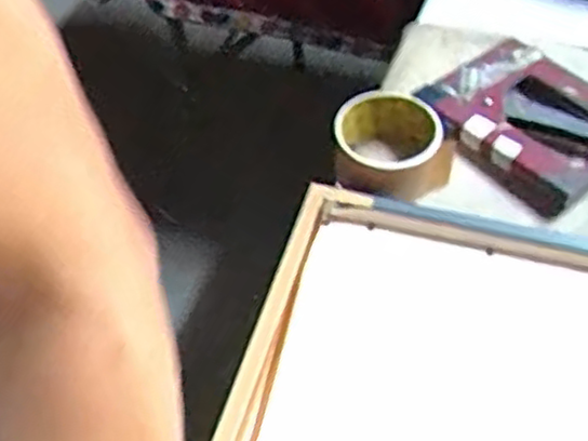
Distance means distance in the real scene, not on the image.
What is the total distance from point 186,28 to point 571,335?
73.0cm

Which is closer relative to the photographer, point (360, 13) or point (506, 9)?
point (506, 9)

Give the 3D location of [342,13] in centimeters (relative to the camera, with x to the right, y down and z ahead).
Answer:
(6.3, -27.2, 102.3)

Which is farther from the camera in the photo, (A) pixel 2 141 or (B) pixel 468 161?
(B) pixel 468 161

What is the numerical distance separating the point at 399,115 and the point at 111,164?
1.270 feet

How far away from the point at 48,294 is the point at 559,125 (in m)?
0.495

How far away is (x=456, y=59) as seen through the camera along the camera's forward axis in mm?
744

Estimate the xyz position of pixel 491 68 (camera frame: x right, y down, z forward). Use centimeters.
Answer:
(17.5, -13.5, 69.2)

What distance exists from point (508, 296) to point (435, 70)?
0.272 meters

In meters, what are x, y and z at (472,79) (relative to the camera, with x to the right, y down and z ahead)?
(0.158, -0.125, 0.687)

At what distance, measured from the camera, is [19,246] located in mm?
236

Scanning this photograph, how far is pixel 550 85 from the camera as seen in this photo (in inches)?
25.61

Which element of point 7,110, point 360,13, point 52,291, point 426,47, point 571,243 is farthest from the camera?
point 360,13

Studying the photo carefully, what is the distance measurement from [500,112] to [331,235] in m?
0.177

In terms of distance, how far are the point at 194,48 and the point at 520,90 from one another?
600mm

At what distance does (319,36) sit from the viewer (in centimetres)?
101.9

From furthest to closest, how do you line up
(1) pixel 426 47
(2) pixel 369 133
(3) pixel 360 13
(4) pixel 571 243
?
(3) pixel 360 13 > (1) pixel 426 47 > (2) pixel 369 133 > (4) pixel 571 243

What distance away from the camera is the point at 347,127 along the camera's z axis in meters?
0.635

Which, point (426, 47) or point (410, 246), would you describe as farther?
point (426, 47)

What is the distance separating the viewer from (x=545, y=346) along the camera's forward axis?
61.3cm

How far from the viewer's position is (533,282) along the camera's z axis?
1.916 feet

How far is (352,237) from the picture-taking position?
0.611 m

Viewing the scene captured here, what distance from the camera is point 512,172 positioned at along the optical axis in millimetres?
624
